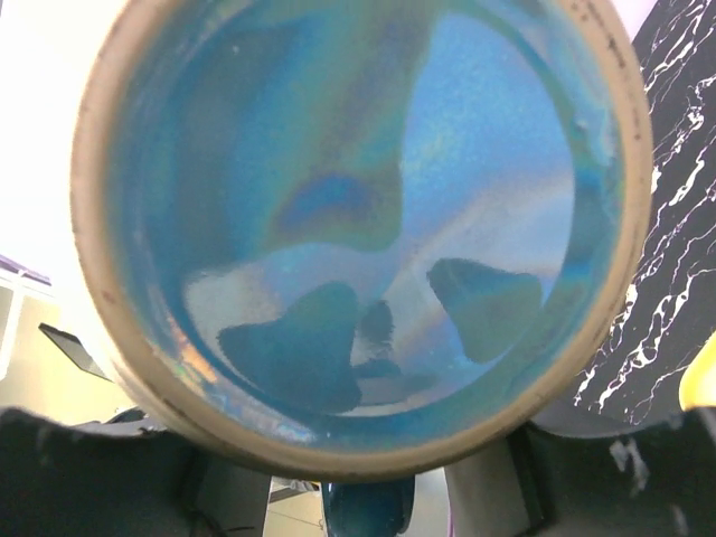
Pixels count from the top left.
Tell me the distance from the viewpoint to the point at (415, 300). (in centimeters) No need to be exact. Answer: 7 cm or so.
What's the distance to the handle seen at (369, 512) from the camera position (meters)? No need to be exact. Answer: 0.09 m from the camera.
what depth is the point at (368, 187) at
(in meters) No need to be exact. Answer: 0.07 m or so.
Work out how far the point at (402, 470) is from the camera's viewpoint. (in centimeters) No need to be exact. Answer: I'd estimate 7 cm.
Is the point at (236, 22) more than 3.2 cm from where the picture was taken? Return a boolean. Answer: true
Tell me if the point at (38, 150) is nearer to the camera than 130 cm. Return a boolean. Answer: true
